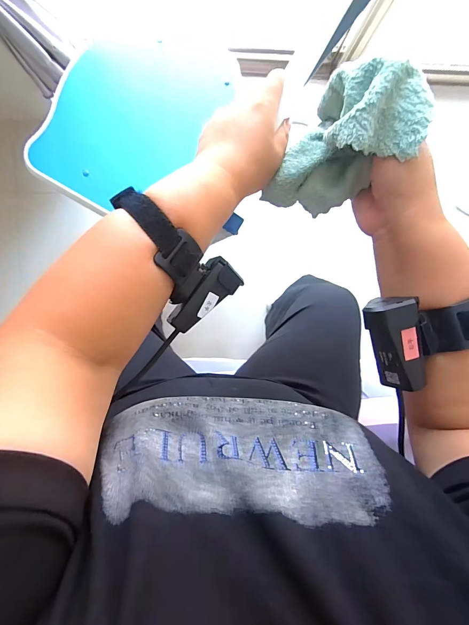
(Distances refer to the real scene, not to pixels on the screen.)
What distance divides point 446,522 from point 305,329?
38.4 cm

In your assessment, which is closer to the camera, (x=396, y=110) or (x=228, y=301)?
(x=396, y=110)

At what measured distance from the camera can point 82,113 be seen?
615 millimetres

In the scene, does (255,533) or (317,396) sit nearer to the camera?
(255,533)

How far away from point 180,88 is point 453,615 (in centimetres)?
77.9

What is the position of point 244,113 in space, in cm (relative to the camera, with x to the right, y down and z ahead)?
(0.9, -17.5, 27.2)

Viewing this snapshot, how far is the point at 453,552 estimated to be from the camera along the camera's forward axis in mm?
177

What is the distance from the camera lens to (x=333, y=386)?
529 mm

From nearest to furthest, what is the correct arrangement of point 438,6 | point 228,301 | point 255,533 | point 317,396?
point 255,533
point 317,396
point 228,301
point 438,6

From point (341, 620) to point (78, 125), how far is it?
794 mm

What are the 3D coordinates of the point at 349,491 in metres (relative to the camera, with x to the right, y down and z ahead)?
(0.079, 0.123, 0.212)

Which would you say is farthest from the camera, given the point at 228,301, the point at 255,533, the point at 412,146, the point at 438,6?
the point at 438,6

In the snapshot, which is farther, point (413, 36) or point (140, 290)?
point (413, 36)

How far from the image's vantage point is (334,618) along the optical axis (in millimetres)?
153

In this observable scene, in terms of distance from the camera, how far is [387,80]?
21.0 centimetres

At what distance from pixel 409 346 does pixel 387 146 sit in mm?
151

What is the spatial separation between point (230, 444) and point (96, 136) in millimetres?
671

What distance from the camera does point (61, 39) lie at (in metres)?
0.73

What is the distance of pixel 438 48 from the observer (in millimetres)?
1414

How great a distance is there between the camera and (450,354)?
243mm

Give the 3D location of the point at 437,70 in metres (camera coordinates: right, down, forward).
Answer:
(0.949, -1.131, 1.445)

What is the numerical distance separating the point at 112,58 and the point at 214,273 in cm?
60.2

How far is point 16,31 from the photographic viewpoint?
0.63m
